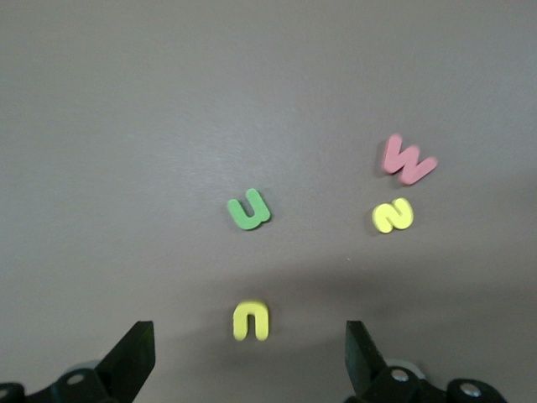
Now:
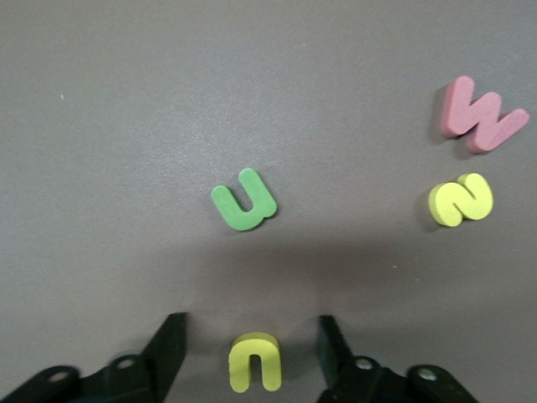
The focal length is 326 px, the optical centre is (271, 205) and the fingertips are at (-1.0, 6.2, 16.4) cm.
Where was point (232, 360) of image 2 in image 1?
[235, 317]
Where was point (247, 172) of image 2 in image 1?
[252, 191]
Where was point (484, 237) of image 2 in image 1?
[407, 240]
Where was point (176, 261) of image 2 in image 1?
[200, 249]
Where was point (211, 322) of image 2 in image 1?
[221, 292]
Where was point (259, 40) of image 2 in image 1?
[263, 104]
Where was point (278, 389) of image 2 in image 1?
[266, 340]
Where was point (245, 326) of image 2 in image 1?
[245, 295]
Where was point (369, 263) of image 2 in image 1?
[331, 256]
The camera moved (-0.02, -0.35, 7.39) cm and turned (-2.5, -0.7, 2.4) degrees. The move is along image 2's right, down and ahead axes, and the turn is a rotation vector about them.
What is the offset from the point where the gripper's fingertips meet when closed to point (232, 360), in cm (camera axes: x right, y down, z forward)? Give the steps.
Same point in image 1: (235, 317)
Lens distortion: small
Without the rotation = (235, 317) rotated by (2.5, 0.7, -2.4) degrees = (244, 303)
Shift in y = 303 - 360 = -57 px
Pixels from centre = 303 - 205 = 98 px
Depth = (focal length * move down - pixels from centre * move ahead) / shift = (326 * (-0.35) - 98 * 7.39) / (-57) = (-114.1 - 724.22) / (-57) = -838.32 / (-57) = 14.7 cm
Right of the camera = (x - centre x) * depth / focal length = (232 - 271) * 14.7 / 326 = -1.8 cm
Down from the camera = (y - centre y) * depth / focal length = (360 - 205) * 14.7 / 326 = 7.0 cm
Offset = (right, down, depth) - fingertips = (-1.8, 7.0, 14.7) - (-1.0, 6.2, 16.4) = (-0.8, 0.8, -1.7) cm
If I closed now, would that point be between the fingertips? yes
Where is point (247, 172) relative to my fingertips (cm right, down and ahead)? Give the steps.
Same point in image 1: (252, 191)
Lens distortion: small
Without the rotation = (252, 191) rotated by (2.5, 0.7, -2.4) degrees = (255, 177)
Shift in x = 255 - 247 = 8 px, too small to triangulate
Depth ≈ 14.4 cm
Right of the camera = (x - centre x) * depth / focal length = (247 - 271) * 14.4 / 326 = -1.1 cm
Down from the camera = (y - centre y) * depth / focal length = (172 - 205) * 14.4 / 326 = -1.5 cm
Offset = (right, down, depth) - fingertips = (-1.1, -1.5, 14.4) - (-1.0, 6.2, 16.4) = (-0.1, -7.7, -2.0) cm
If I closed now, would that point be between the fingertips? no
